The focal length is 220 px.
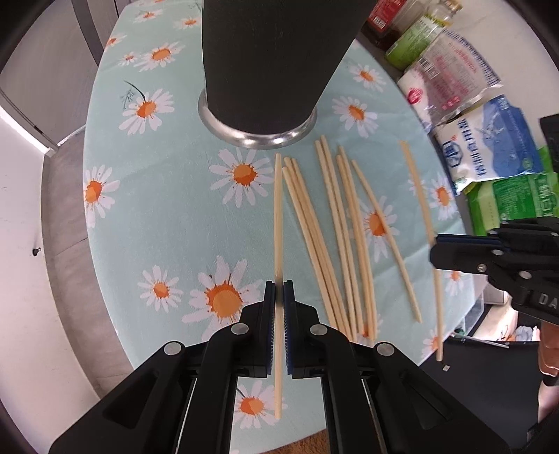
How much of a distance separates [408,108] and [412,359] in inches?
13.46

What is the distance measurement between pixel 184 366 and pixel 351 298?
0.153 metres

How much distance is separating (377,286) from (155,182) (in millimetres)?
224

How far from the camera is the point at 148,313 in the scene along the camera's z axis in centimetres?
14.3

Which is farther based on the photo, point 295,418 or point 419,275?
point 419,275

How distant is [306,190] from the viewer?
185 mm

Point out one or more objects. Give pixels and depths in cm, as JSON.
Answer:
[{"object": "black holder", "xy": [276, 63], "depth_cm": 9.5}, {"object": "spare chopsticks", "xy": [341, 237], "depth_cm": 18.3}]

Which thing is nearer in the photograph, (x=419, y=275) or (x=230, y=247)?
(x=230, y=247)

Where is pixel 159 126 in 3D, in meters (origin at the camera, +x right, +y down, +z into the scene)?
(-0.116, -0.103, 0.165)

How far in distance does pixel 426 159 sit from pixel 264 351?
298 mm

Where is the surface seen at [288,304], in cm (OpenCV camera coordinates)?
(0.3, 3.3, 9.7)

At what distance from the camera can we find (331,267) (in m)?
0.179

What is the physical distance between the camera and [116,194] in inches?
5.85

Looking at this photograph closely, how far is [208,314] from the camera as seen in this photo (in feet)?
0.507

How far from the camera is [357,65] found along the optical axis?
0.769 ft

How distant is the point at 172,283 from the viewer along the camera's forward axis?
0.152 meters

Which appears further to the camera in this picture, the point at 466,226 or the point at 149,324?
the point at 466,226

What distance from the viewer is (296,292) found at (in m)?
0.172
